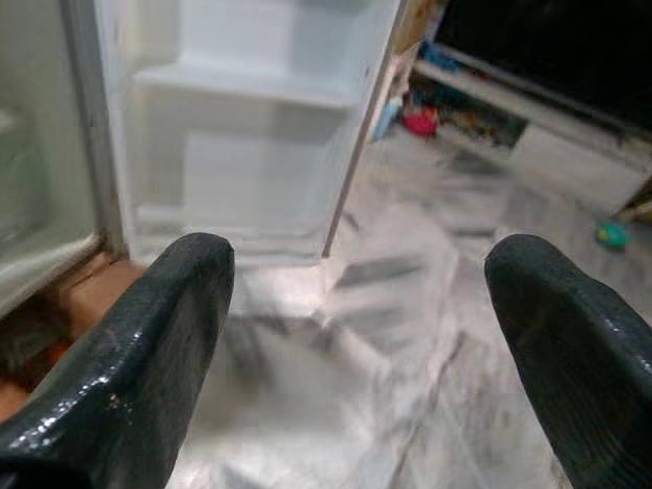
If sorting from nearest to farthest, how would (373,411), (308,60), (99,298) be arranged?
(308,60), (99,298), (373,411)

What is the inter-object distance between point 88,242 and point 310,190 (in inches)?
15.75

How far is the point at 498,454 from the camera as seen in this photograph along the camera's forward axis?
951mm

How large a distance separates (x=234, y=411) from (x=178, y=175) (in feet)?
1.646

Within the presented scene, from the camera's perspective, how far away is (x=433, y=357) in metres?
1.094

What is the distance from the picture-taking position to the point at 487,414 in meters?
1.015

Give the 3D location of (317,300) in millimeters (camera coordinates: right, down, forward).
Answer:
(-23, 150, 1138)

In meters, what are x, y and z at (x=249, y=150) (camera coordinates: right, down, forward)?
(-0.121, -0.148, 0.663)

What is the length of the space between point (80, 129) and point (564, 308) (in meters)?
0.679

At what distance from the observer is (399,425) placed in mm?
941

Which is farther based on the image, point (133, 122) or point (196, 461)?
point (196, 461)

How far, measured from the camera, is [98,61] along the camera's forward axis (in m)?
0.577

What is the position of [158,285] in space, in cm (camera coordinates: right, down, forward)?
(-2.9, 0.7, 7.2)

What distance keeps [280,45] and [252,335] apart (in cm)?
66.8

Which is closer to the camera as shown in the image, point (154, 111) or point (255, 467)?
point (154, 111)

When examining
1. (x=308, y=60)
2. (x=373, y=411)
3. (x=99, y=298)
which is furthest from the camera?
(x=373, y=411)

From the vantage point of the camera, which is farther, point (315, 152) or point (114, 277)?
point (114, 277)

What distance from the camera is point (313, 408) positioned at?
0.920m

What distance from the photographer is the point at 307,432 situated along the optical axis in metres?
0.881

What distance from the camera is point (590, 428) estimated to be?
0.069 meters

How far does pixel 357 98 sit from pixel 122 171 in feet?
1.205

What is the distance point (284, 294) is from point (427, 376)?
0.418 m

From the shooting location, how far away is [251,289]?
3.643 ft
